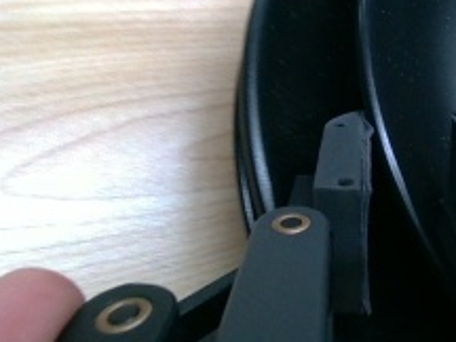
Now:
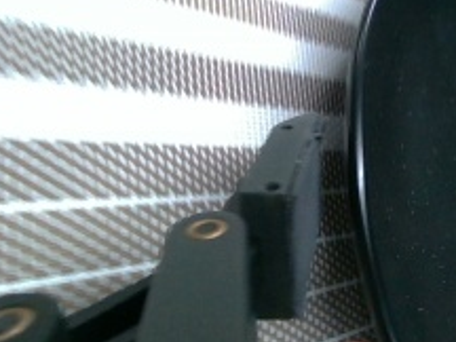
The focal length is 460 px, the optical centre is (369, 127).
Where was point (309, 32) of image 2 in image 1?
out of view
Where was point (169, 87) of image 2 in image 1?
out of view
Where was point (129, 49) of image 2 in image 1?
out of view
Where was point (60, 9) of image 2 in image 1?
out of view
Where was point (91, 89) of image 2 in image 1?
out of view
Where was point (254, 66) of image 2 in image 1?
out of view
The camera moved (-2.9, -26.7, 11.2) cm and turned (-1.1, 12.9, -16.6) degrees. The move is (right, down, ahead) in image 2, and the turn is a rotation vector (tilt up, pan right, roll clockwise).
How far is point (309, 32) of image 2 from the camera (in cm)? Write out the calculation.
Match in image 1: out of view, so can't triangulate
Depth ≈ 14.5 cm
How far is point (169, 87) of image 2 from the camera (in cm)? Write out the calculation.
Match in image 1: out of view, so can't triangulate
Depth ≈ 10.6 cm
